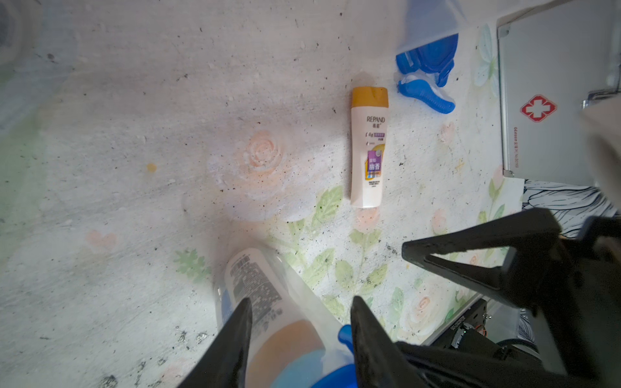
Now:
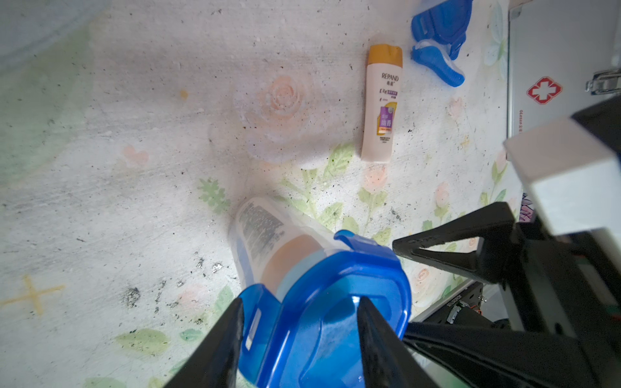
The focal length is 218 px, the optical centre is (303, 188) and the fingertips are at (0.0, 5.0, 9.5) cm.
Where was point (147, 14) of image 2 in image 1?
[104, 91]
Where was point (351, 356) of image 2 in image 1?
out of view
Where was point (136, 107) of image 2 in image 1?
[99, 190]
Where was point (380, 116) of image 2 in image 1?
[368, 160]
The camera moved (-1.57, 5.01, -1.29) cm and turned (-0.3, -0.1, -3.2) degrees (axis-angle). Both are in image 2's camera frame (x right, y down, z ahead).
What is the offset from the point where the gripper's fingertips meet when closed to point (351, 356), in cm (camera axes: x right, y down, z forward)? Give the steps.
In image 1: out of view, so can't triangulate
Depth by eye ≈ 10.8 cm
Right of the camera ≈ 2.4 cm
Down from the camera ≈ 7.8 cm
Offset = (right, down, depth) − fingertips = (2.4, 7.8, 10.8) − (0.0, 5.0, 9.5) = (2.4, 2.8, 1.3) cm
Is that point where the fingertips would close? no
